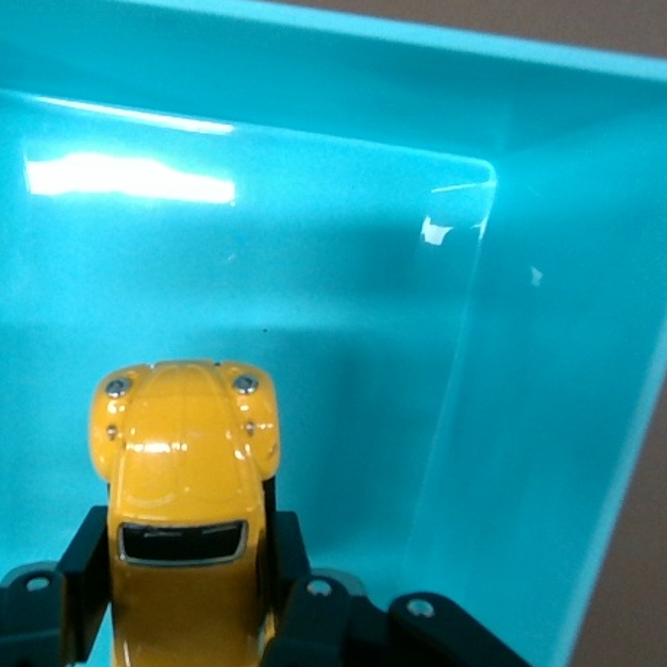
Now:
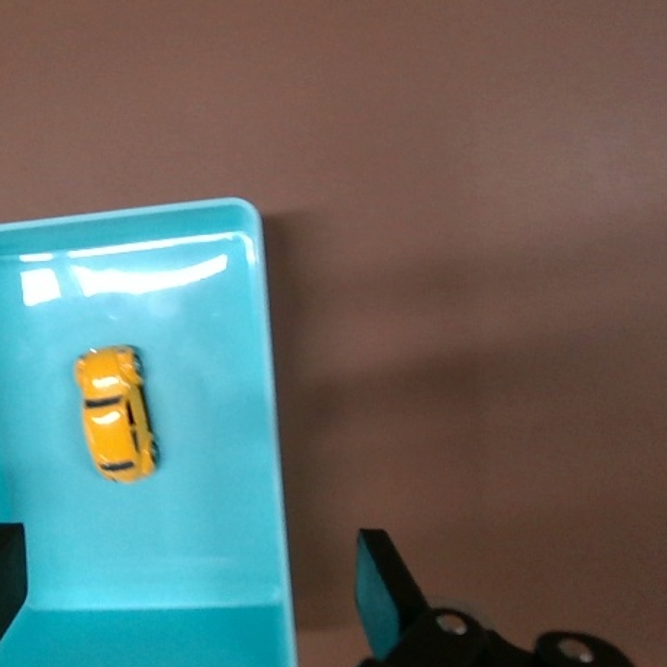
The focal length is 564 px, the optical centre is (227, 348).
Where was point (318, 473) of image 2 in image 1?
hidden
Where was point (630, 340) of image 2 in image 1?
out of view
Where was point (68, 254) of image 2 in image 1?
[150, 121]
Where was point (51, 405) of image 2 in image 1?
[53, 385]
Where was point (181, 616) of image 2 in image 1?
out of view
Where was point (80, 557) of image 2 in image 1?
hidden
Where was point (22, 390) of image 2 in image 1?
[5, 349]
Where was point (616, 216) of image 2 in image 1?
out of view
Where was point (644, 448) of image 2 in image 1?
out of view
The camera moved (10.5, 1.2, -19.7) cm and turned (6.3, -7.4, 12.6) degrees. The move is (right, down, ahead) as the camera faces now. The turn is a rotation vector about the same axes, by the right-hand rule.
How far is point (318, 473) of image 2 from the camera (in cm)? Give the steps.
In image 1: hidden, so can't triangulate
Depth ≈ 44.0 cm
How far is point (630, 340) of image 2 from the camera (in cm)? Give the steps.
In image 1: out of view, so can't triangulate
Depth ≈ 40.4 cm
